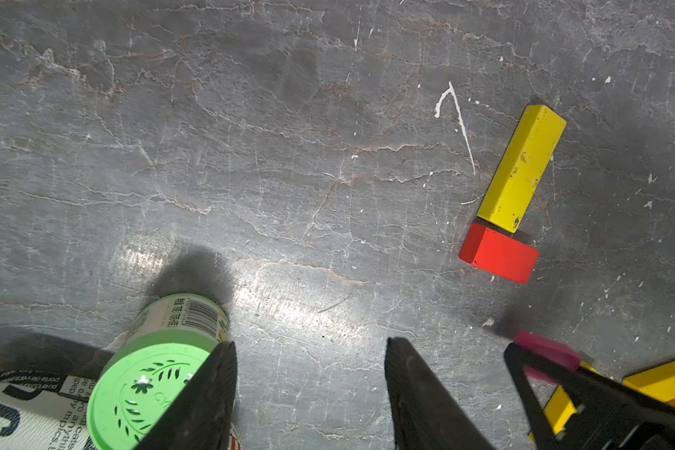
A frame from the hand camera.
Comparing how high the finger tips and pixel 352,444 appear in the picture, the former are higher.
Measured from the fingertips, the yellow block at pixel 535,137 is 22.7 centimetres away.
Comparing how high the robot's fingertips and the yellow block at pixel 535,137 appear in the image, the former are lower.
